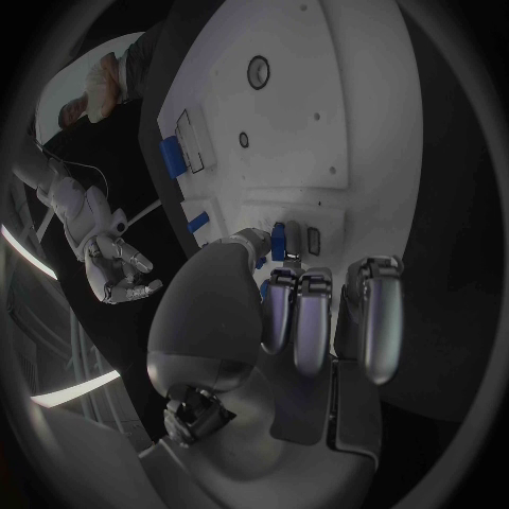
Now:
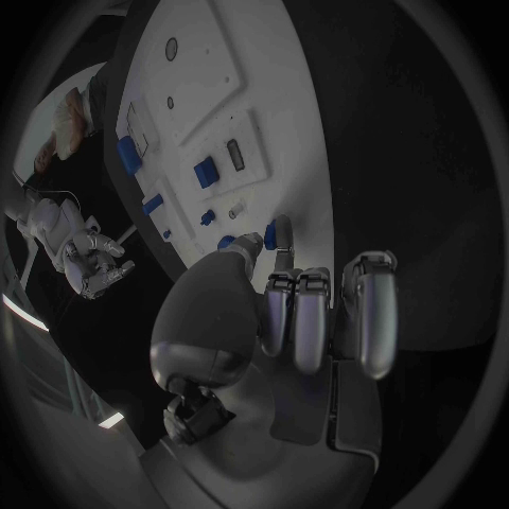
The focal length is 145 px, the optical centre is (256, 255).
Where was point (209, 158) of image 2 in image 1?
[282, 228]
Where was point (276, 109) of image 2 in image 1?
[367, 226]
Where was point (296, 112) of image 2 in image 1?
[383, 240]
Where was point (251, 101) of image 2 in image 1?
[346, 203]
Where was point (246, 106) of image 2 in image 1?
[339, 204]
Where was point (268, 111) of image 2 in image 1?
[359, 224]
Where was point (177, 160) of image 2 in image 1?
[236, 196]
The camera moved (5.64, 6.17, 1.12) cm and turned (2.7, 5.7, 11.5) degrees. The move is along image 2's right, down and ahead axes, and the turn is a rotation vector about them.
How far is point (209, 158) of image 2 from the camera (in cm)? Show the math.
Match in image 1: (282, 228)
Lens distortion: too large to triangulate
Depth ~ 13.2 cm
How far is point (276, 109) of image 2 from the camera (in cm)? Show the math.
Match in image 1: (367, 226)
Lens distortion: too large to triangulate
Depth ~ 9.0 cm
